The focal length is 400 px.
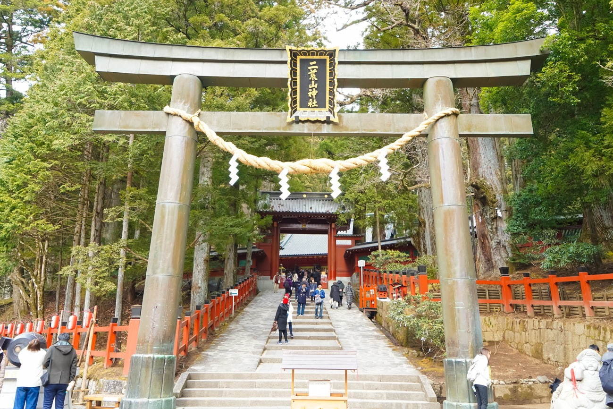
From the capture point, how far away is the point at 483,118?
6.29 meters

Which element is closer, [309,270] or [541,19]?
[541,19]

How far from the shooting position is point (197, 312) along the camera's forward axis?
9703 mm

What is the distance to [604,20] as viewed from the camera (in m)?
7.14

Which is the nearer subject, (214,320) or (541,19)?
(541,19)

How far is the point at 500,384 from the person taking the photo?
7262 mm

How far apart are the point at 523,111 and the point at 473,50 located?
3.26 metres

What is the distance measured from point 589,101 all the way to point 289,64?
6.04 m

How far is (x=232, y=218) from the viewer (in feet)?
39.5

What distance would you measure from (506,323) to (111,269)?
392 inches

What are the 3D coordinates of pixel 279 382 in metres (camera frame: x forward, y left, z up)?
(7.02, 0.48, -3.15)

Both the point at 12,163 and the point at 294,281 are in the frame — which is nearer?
the point at 12,163

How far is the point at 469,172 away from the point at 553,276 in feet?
16.1

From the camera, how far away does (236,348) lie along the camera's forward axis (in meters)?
9.38

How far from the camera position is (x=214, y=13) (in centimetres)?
1353

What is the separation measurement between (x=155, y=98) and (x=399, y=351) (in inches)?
344

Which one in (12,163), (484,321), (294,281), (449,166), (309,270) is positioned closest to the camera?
(449,166)

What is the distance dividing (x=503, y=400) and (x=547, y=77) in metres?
5.89

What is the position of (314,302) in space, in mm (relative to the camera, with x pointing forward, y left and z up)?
(15547, -333, -3857)

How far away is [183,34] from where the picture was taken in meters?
12.2

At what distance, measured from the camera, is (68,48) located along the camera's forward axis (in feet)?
39.2

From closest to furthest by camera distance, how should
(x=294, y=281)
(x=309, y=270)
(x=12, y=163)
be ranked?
1. (x=12, y=163)
2. (x=294, y=281)
3. (x=309, y=270)

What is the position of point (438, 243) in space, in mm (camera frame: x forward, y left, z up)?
(5930, -1975, -582)
